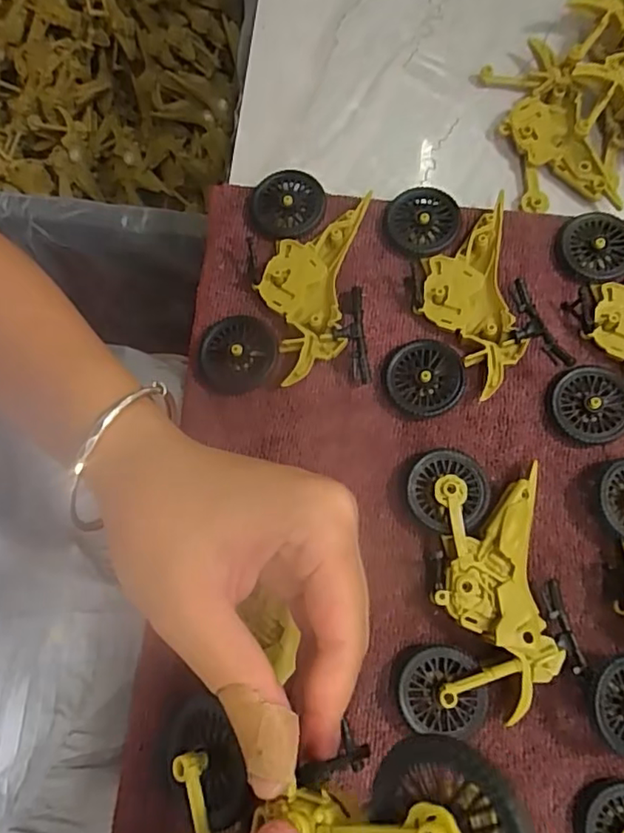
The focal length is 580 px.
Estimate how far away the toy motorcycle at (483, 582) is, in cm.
24.9
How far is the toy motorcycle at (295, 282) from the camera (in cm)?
28.8
